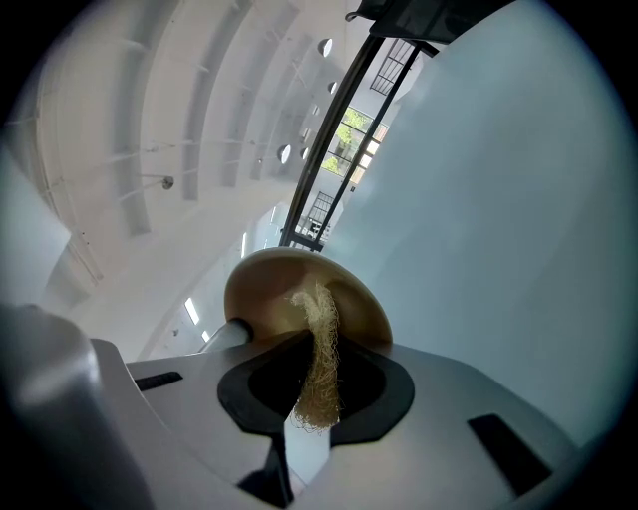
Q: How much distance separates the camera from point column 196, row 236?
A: Point column 196, row 236 appears at a camera distance of 274.1 cm.
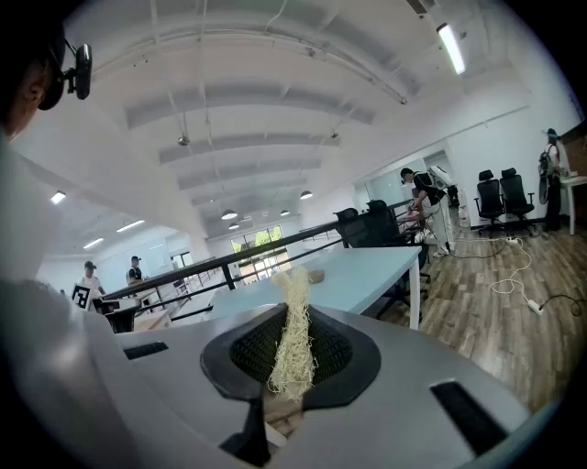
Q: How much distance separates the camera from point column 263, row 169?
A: Point column 263, row 169 appears at a camera distance of 470.3 cm.
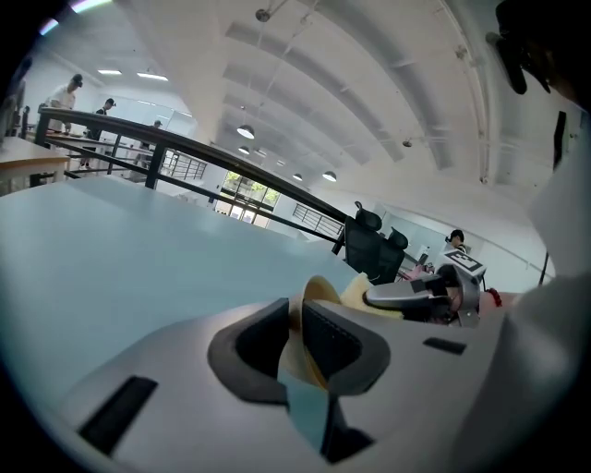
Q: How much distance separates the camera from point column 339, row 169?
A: Point column 339, row 169 appears at a camera distance of 580.4 cm.
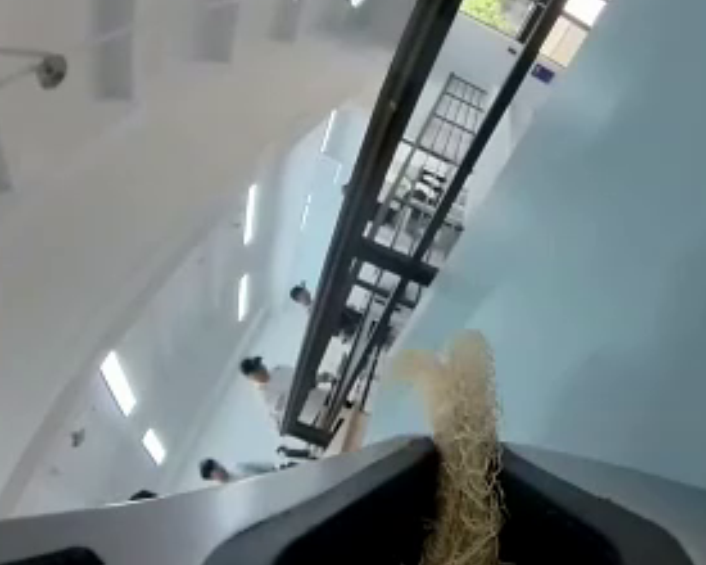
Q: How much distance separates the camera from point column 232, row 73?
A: Point column 232, row 73 appears at a camera distance of 429.7 cm.
